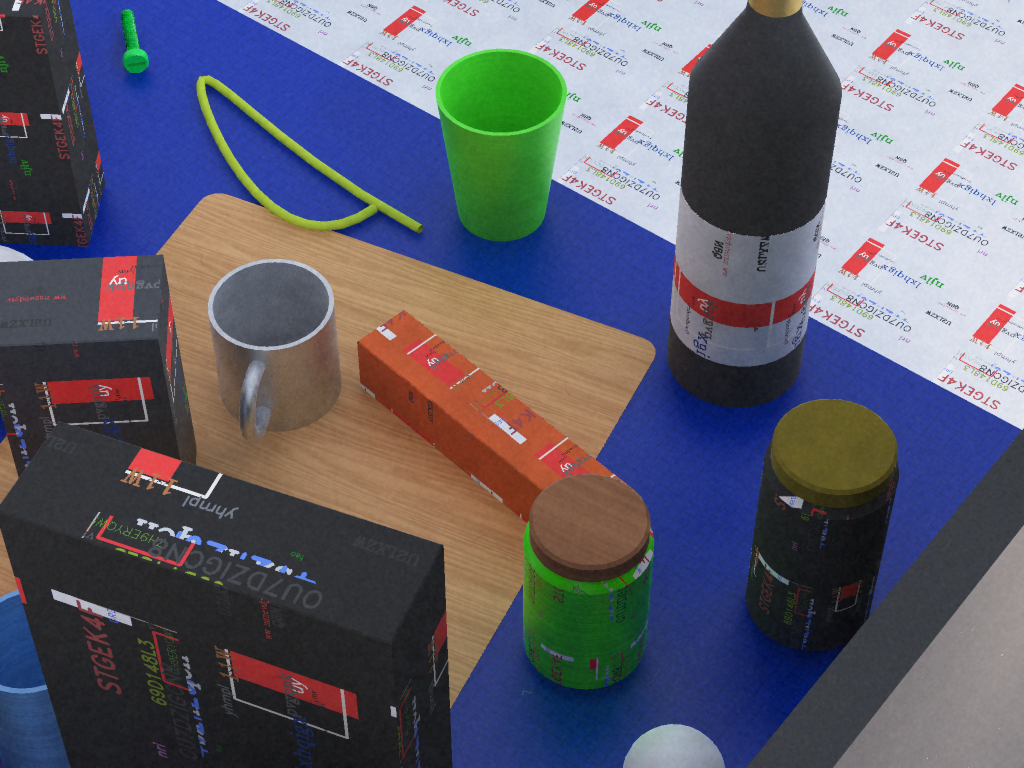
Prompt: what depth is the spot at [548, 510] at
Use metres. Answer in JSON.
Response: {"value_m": 1.17}

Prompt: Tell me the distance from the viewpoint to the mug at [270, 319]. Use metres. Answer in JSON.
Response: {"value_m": 1.40}

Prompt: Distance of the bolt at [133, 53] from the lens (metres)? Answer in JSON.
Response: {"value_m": 1.58}

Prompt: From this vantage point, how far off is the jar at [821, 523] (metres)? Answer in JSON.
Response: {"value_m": 1.16}

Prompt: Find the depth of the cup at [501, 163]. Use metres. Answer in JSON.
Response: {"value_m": 1.41}

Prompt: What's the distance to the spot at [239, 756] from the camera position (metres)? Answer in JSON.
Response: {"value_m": 1.06}

